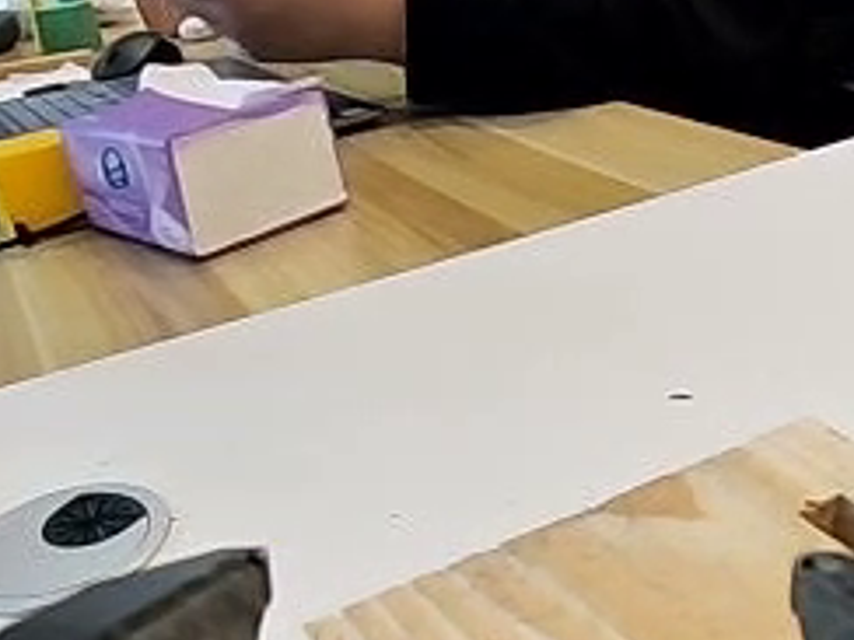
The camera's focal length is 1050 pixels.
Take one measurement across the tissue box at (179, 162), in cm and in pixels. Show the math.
Actual size ≈ 14.0 cm
Edges: (85, 194), (327, 114)
Size in the image = √((327 - 85)² + (194 - 114)²) = 255 px
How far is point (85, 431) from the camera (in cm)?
35.0
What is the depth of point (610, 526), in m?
0.236
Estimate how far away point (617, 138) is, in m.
0.629
